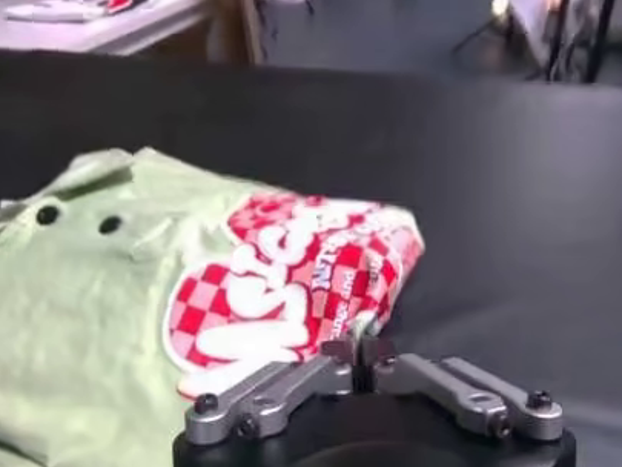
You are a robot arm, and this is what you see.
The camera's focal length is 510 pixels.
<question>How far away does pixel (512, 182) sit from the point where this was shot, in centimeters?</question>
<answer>~38.5 centimeters</answer>
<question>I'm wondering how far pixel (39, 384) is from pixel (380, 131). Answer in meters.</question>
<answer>~0.345 meters</answer>
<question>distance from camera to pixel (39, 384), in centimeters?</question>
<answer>~22.5 centimeters</answer>
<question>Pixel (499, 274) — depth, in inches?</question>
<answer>~11.9 inches</answer>
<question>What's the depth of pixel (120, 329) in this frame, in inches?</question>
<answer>~9.4 inches</answer>
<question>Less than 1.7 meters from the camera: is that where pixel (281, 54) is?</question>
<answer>no</answer>
